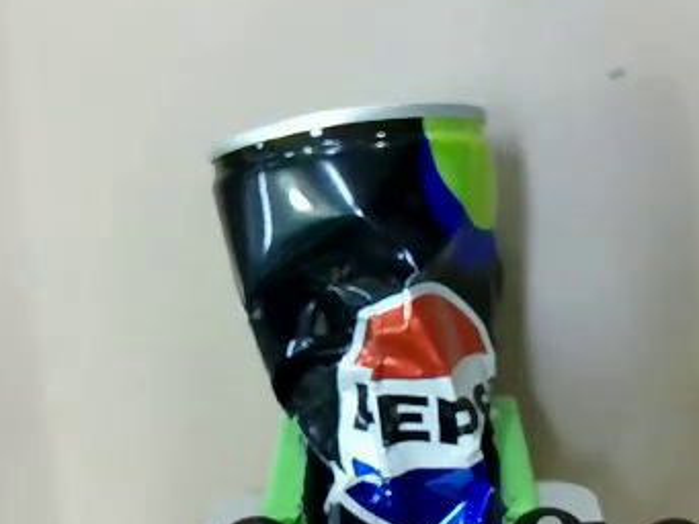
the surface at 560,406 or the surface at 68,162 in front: surface at 560,406
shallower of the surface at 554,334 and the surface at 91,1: surface at 554,334
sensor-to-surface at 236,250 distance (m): 0.121
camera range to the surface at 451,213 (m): 0.115
